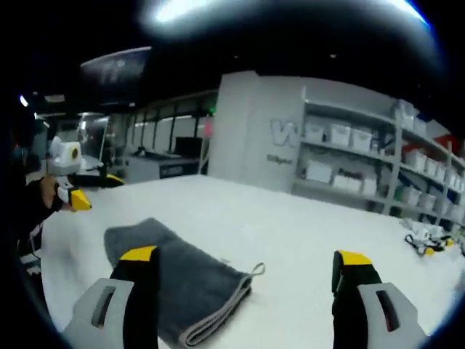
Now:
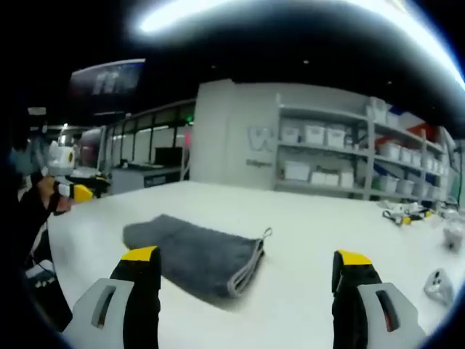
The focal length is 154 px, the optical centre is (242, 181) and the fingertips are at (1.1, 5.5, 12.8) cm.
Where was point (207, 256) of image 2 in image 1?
[177, 285]
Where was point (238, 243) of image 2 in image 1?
[220, 272]
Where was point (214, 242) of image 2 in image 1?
[193, 266]
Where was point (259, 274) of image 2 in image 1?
[239, 315]
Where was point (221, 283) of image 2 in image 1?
[177, 330]
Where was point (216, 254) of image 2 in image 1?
[189, 284]
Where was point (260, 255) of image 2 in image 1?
[244, 294]
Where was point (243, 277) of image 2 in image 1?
[210, 325]
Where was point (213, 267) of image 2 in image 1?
[180, 301]
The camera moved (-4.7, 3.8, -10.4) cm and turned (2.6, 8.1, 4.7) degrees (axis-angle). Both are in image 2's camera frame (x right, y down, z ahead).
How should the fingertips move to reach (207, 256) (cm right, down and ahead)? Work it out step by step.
Same point in image 1: (177, 285)
Lens distortion: too large to triangulate
Depth by eye ≈ 27.0 cm
Right of the camera ≈ -6.7 cm
Down from the camera ≈ 14.6 cm
Offset = (right, down, depth) − fingertips = (-6.7, 14.6, 27.0) − (1.1, 5.5, 12.8) = (-7.8, 9.1, 14.2) cm
Would the fingertips close on that exact spot? no
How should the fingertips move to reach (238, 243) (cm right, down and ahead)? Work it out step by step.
Same point in image 1: (220, 272)
Lens distortion: too large to triangulate
Depth by eye ≈ 32.8 cm
Right of the camera ≈ -0.8 cm
Down from the camera ≈ 14.0 cm
Offset = (right, down, depth) − fingertips = (-0.8, 14.0, 32.8) − (1.1, 5.5, 12.8) = (-1.9, 8.5, 20.0) cm
Would the fingertips close on that exact spot? no
